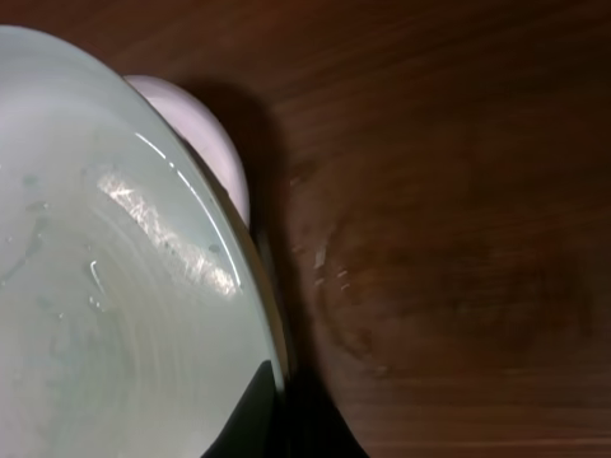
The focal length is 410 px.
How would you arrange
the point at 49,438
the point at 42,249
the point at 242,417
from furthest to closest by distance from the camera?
the point at 49,438, the point at 42,249, the point at 242,417

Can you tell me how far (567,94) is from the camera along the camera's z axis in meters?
0.253

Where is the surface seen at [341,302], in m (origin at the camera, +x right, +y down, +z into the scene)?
(0.027, 0.054, 0.308)

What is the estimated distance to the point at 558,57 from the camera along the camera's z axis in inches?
9.94

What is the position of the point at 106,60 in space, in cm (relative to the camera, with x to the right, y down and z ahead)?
(-17.7, -15.0, 35.5)

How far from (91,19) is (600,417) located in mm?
492

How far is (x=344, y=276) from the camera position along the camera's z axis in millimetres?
306

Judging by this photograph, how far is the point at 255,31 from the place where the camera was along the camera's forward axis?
0.310 meters

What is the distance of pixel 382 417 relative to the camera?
1.009ft

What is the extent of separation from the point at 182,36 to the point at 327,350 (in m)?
0.276

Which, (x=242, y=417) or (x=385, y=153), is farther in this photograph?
(x=385, y=153)

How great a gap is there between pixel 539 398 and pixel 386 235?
143 mm

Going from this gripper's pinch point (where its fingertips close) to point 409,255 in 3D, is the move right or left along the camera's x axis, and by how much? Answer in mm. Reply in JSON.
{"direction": "right", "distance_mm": 76}

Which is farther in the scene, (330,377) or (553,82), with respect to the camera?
(330,377)

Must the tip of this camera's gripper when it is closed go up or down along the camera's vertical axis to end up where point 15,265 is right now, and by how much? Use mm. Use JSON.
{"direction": "up", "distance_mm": 24}

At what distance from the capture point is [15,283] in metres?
0.118

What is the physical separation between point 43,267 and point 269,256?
0.707 ft

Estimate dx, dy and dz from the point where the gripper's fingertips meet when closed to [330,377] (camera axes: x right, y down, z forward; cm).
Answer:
(2.3, 7.9, 22.2)

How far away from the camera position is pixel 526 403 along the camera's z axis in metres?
0.276

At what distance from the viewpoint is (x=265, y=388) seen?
7.6 cm

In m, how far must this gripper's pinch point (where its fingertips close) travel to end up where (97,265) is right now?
0.057

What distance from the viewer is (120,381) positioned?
0.377ft

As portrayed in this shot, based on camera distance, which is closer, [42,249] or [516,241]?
[42,249]

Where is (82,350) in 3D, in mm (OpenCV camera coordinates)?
(-65, 35, 117)

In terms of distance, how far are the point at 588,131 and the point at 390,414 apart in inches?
8.96

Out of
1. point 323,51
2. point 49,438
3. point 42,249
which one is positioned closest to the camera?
point 42,249

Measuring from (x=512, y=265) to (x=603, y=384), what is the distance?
89 millimetres
